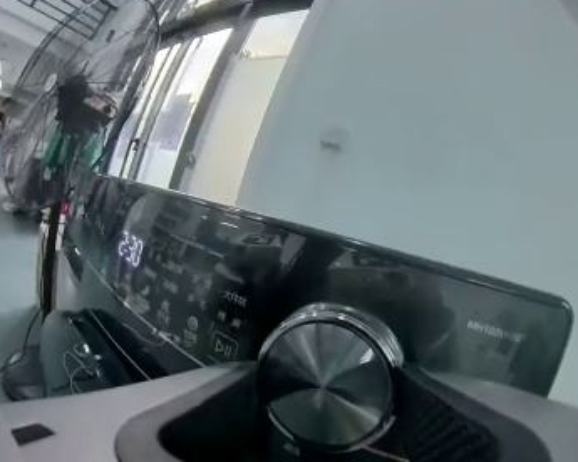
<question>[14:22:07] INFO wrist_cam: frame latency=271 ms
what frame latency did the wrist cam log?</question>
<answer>271 ms</answer>
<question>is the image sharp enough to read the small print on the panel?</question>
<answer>Not really, the picture is soft and most of the small print is blurred.</answer>
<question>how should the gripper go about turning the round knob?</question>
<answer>Grip it lightly by the rim on opposite sides and rotate about its axis without pulling outward.</answer>
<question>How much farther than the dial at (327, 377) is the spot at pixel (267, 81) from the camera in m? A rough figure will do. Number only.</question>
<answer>1.61</answer>
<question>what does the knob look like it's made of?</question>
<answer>It looks like brushed metal, or plastic with a metallic finish.</answer>
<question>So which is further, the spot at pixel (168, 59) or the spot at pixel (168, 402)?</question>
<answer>spot at pixel (168, 59)</answer>
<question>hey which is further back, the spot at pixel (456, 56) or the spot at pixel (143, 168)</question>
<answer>spot at pixel (143, 168)</answer>
